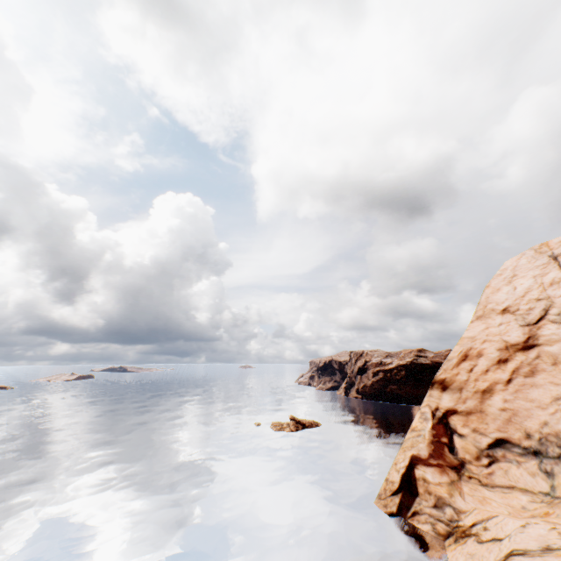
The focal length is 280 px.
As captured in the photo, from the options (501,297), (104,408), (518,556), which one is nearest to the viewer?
(518,556)

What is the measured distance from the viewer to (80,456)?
3988 cm

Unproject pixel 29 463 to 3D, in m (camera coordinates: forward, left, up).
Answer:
(37.28, 33.38, -24.29)

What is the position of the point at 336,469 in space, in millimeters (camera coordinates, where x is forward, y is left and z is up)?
(35219, -6989, -23718)

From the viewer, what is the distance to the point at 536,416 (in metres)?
26.1

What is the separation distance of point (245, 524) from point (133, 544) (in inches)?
339

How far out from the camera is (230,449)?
4278cm

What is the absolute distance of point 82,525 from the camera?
933 inches

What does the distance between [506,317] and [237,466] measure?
3784cm

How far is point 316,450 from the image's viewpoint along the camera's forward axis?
42000 millimetres

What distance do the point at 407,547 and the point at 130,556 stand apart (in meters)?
20.3

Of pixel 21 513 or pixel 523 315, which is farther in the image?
pixel 523 315

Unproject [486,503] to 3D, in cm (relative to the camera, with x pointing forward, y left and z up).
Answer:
(2348, -1728, -1868)

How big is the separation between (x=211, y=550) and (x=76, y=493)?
60.8 feet

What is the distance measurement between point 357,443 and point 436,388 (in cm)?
1809

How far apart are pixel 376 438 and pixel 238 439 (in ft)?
77.2

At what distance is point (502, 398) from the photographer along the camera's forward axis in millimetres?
28922

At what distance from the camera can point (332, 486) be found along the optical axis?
101ft

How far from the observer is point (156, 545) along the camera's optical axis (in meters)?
21.2

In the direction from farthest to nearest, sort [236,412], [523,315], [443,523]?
[236,412] > [523,315] > [443,523]

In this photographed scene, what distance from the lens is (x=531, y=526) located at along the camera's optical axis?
57.2 feet

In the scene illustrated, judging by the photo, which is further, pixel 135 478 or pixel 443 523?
pixel 135 478

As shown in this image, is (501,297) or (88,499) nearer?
(88,499)
